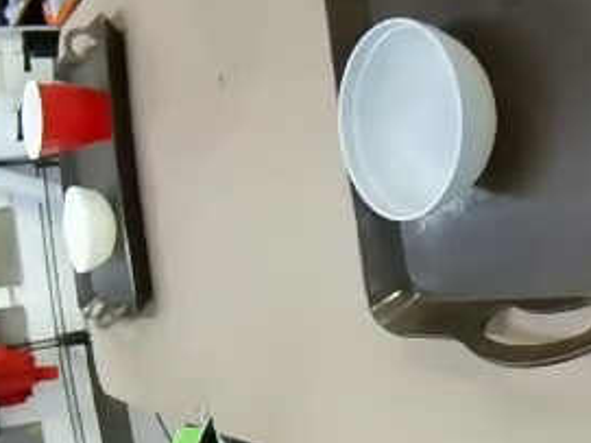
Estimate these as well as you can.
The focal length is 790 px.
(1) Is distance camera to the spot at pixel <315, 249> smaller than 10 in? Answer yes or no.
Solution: No
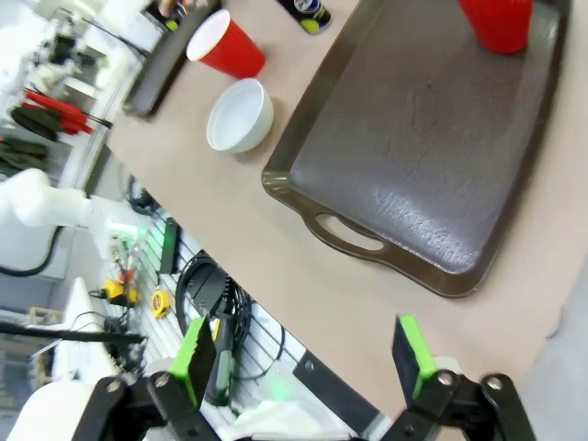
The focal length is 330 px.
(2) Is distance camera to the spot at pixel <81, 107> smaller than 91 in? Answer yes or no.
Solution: No
